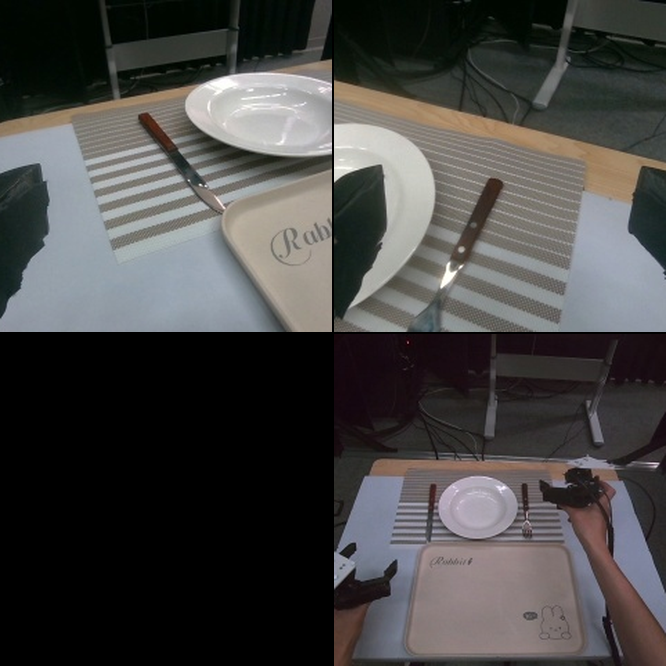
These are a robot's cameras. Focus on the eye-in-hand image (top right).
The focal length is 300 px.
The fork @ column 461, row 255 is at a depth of 259 mm.
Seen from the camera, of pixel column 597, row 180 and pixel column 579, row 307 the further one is pixel column 597, row 180.
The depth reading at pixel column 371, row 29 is 1371 mm.
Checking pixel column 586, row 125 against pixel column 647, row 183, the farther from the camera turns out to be pixel column 586, row 125.
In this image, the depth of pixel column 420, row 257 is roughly 263 mm.
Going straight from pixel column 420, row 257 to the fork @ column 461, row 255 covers 38 mm.
